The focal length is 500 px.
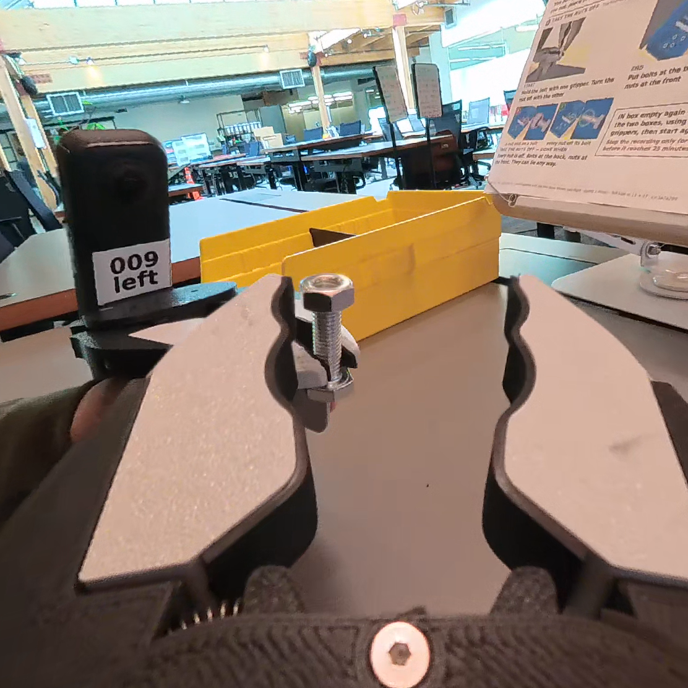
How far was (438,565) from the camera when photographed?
0.232 meters

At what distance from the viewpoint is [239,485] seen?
75 millimetres

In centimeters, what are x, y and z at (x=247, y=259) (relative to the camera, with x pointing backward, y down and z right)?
(-60.9, -10.4, -10.8)

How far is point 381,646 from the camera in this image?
2.12 inches

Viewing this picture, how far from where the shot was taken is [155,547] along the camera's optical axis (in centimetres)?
6.9

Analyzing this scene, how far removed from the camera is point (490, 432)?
1.022ft

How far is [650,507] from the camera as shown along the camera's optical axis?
0.216 feet

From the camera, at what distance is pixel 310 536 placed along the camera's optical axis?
83 mm

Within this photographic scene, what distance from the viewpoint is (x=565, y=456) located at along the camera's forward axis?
74 millimetres

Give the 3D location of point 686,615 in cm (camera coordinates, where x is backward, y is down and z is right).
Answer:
(-5.5, 3.1, 4.0)

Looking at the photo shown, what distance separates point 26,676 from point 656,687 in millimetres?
63

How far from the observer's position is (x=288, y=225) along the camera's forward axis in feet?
2.066

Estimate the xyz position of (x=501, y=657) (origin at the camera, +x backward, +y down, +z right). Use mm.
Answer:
(-51, 31, 16)
